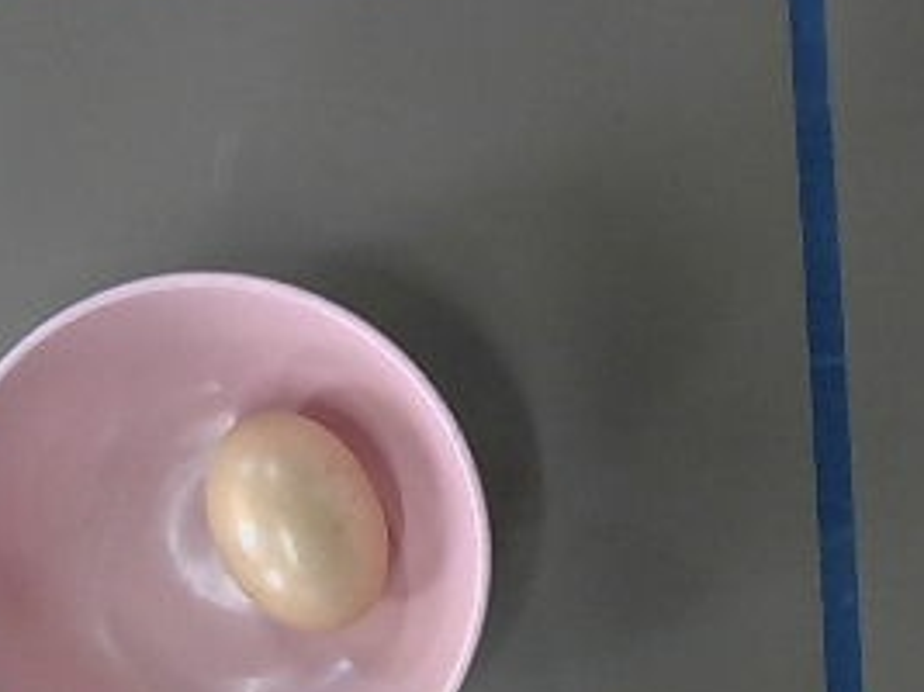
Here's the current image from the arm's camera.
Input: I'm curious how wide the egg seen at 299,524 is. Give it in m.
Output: approximately 0.041 m
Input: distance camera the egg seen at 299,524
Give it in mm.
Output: approximately 395 mm
